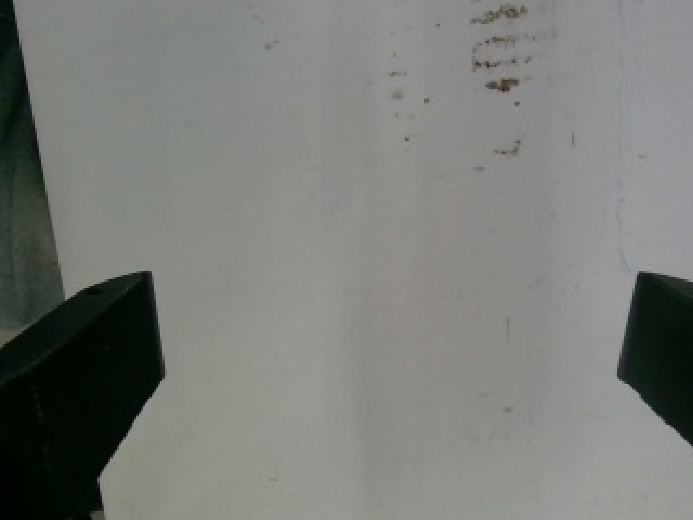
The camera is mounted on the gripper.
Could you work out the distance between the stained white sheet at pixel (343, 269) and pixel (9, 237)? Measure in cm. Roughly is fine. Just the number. 23
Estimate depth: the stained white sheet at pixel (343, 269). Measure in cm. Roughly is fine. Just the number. 25
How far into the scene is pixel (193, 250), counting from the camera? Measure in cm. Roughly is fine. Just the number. 25
